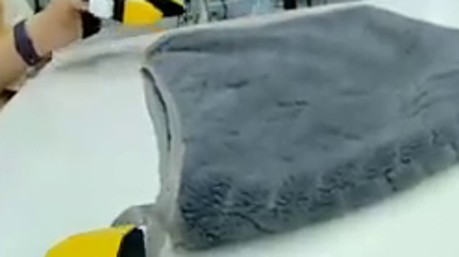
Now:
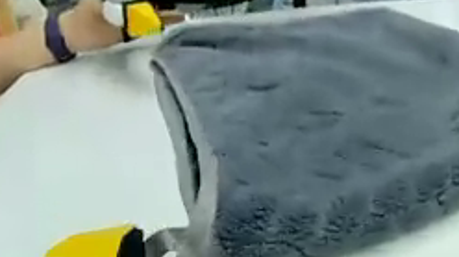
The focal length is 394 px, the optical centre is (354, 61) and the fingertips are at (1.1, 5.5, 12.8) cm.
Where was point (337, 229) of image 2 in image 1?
[285, 202]
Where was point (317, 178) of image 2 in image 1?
[276, 160]
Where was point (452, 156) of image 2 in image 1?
[405, 137]
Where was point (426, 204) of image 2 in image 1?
[374, 180]
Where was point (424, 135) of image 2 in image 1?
[381, 119]
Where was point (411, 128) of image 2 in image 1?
[370, 113]
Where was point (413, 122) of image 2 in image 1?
[372, 108]
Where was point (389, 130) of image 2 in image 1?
[349, 116]
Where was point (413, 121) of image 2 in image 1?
[373, 106]
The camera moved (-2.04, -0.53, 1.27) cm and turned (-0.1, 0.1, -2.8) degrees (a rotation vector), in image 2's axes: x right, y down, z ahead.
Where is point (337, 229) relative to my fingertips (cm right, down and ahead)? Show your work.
Same point in image 1: (285, 202)
Lens distortion: significant, but it mostly cancels in the depth
Corrected for the turn = (285, 202) rotated by (0.1, -0.1, 2.8) degrees = (278, 198)
Parallax in x = 278 - 337 = -59 px
Pixels from centre = 278 - 354 = -76 px
Depth = (focal length * move right - pixels from centre * move ahead) / parallax = (394 * (-2.04) - (-76) * 1.27) / (-59) = (-803.76 - (-96.52)) / (-59) = -707.24 / (-59) = 12.0 cm
Right of the camera ≈ -0.6 cm
Down from the camera ≈ 5.5 cm
Offset = (right, down, depth) - fingertips = (-0.6, 5.5, 12.0) - (1.1, 5.5, 12.8) = (-1.7, 0.0, -0.8) cm
Between the fingers? yes
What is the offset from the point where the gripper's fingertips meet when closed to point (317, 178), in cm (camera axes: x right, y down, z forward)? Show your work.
Same point in image 1: (276, 160)
Lens distortion: small
Corrected for the turn = (276, 160) rotated by (0.1, -0.1, 2.8) degrees = (271, 155)
Parallax in x = 271 - 317 = -46 px
Pixels from centre = 271 - 354 = -83 px
Depth = (focal length * move right - pixels from centre * move ahead) / parallax = (394 * (-2.04) - (-83) * 1.27) / (-46) = (-803.76 - (-105.41)) / (-46) = -698.35 / (-46) = 15.2 cm
Right of the camera ≈ -1.5 cm
Down from the camera ≈ 4.7 cm
Offset = (right, down, depth) - fingertips = (-1.5, 4.7, 15.2) - (1.1, 5.5, 12.8) = (-2.6, -0.8, 2.4) cm
Between the fingers? no
